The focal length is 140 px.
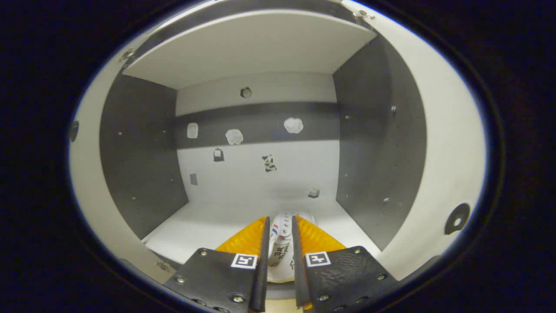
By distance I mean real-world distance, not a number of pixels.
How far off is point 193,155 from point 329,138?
0.419 meters

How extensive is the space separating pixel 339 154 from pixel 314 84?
9.85 inches

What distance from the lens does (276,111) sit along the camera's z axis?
1.203ft

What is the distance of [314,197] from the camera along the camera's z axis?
42.4cm

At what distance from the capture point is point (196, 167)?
0.393 metres

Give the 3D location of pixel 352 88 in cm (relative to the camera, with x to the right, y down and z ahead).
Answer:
(17.9, -19.4, 26.1)

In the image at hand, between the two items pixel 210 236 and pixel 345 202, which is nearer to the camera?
pixel 210 236

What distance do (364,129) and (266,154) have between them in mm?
263

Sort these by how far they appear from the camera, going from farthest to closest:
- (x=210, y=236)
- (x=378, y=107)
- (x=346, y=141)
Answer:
(x=346, y=141) → (x=210, y=236) → (x=378, y=107)

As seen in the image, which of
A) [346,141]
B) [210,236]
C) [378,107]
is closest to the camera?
[378,107]

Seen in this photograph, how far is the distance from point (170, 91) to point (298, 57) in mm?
408

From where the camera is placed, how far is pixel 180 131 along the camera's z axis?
1.195 feet

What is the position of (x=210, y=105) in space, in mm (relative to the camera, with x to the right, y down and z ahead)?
(-202, -183, 356)

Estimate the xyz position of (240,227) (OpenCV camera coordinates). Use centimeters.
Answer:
(-9.5, 19.4, 31.0)

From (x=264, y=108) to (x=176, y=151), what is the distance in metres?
0.330

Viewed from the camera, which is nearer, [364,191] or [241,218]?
[364,191]

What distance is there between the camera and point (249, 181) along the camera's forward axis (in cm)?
40.8

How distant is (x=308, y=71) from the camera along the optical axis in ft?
1.121

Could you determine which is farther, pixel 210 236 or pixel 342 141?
pixel 342 141

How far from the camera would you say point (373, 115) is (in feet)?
0.696

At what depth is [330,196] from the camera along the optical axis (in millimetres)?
425

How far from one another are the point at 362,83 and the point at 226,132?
14.86 inches

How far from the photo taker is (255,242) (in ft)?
0.298
